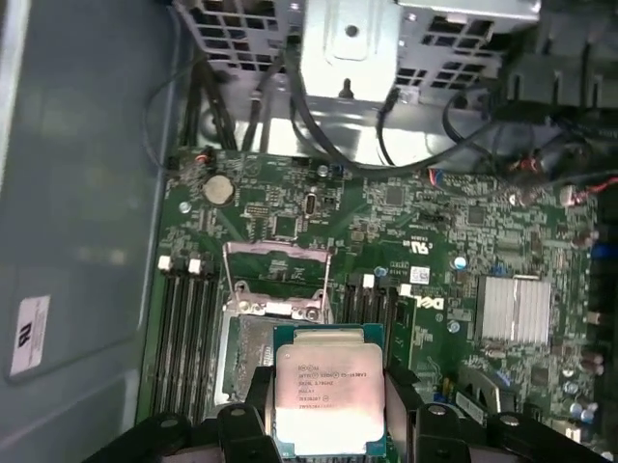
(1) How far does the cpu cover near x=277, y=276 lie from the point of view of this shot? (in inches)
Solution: 10.5
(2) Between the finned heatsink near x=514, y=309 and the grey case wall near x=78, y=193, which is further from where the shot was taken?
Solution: finned heatsink
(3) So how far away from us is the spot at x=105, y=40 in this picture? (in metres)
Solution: 0.183
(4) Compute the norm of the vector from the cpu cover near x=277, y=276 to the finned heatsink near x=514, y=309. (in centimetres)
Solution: 16.0
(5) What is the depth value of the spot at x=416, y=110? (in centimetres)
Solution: 28.6
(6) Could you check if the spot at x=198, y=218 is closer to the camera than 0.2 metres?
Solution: No.
